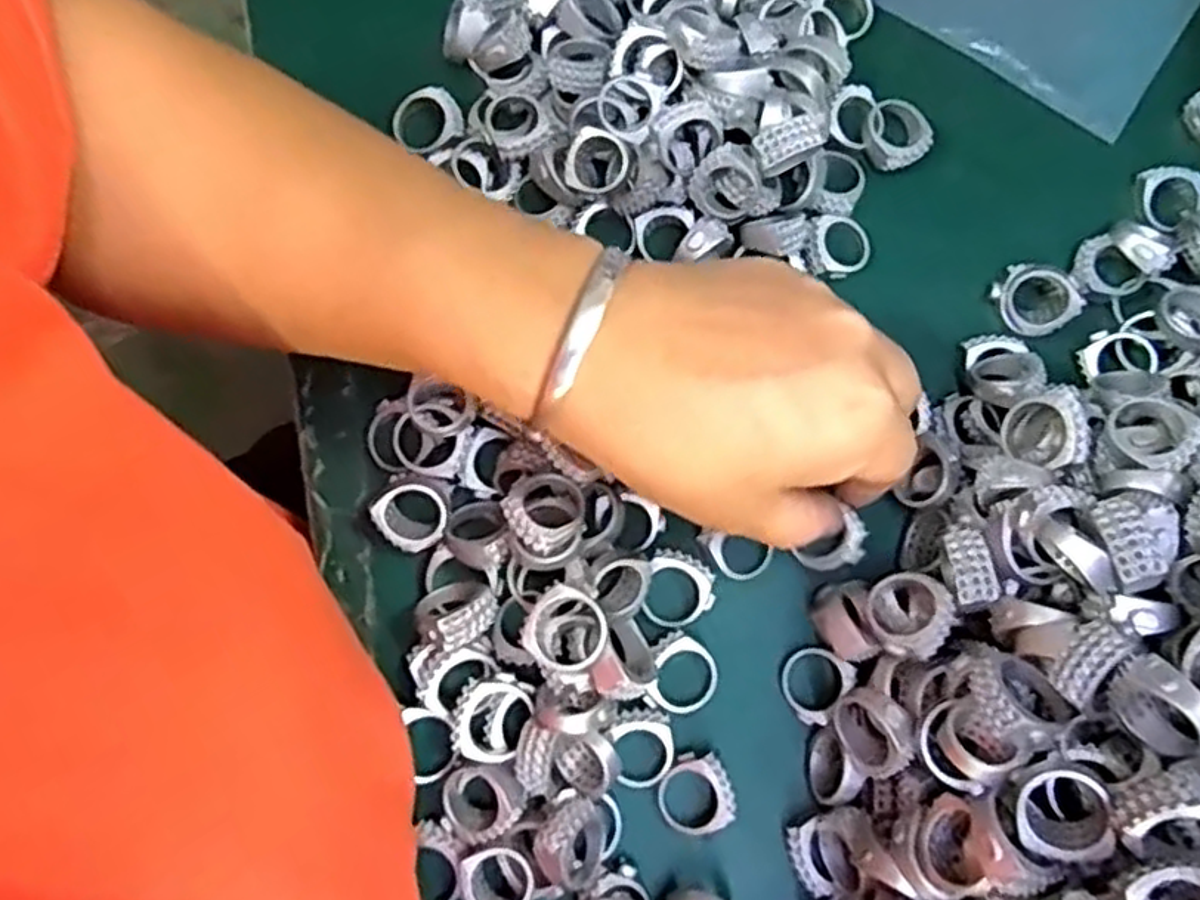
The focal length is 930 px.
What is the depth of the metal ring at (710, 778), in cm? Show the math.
Edges: (706, 753), (705, 835)
Actual size ≈ 2.6 cm
Size in pixels = sqrt((706 - 705)^2 + (835 - 753)^2) = 82 px
Distance from the camera = focal length * actual size / size in pixels = 930 * 2.6 / 82 = 29.5 cm
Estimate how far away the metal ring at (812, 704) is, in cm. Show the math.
Edges: (845, 660), (798, 720)
Actual size ≈ 2.5 cm
Size in pixels = sqrt((845 - 798)^2 + (720 - 660)^2) = 76 px
Distance from the camera = focal length * actual size / size in pixels = 930 * 2.5 / 76 = 30.6 cm
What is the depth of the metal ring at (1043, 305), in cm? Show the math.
Edges: (989, 299), (1086, 299)
Actual size ≈ 3.3 cm
Size in pixels = 1086 - 989 = 97 px
Distance from the camera = focal length * actual size / size in pixels = 930 * 3.3 / 97 = 31.6 cm
